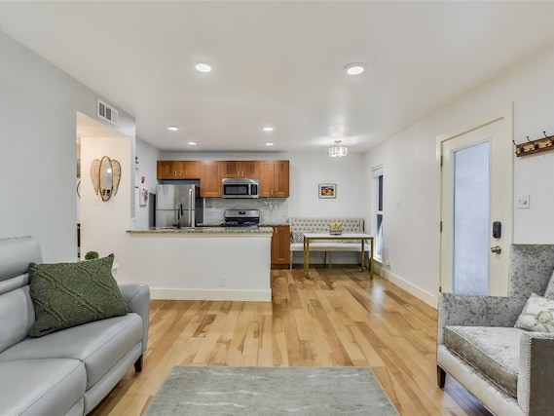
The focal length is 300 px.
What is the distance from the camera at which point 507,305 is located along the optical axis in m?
1.96

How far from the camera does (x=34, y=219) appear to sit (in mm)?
2317

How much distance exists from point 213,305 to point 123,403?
72.9 inches

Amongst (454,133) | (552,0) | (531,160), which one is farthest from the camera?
(454,133)

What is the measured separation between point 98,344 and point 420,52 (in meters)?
2.90

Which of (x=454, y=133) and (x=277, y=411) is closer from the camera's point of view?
(x=277, y=411)

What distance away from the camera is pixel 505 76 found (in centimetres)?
258

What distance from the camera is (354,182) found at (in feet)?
21.7

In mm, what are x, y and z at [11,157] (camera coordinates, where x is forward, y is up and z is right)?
(2087, 362, -1902)

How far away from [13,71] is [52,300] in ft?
5.48

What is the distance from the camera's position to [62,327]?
5.73 ft

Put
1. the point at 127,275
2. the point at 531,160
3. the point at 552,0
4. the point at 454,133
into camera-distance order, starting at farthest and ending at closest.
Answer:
the point at 127,275 > the point at 454,133 > the point at 531,160 > the point at 552,0

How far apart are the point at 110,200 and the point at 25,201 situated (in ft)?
5.41

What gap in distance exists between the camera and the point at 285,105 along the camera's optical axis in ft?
11.3

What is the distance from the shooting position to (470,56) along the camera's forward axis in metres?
2.33

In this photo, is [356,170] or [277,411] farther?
[356,170]

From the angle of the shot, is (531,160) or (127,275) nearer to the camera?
(531,160)

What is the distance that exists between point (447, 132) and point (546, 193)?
141 centimetres

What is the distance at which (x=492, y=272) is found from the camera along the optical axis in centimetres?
276

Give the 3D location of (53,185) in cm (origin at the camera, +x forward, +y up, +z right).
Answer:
(252, 19, -193)

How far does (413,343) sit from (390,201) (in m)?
2.85

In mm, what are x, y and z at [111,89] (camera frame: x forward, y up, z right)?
(3015, 1222, -1704)

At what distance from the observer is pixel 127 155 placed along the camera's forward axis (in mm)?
3855
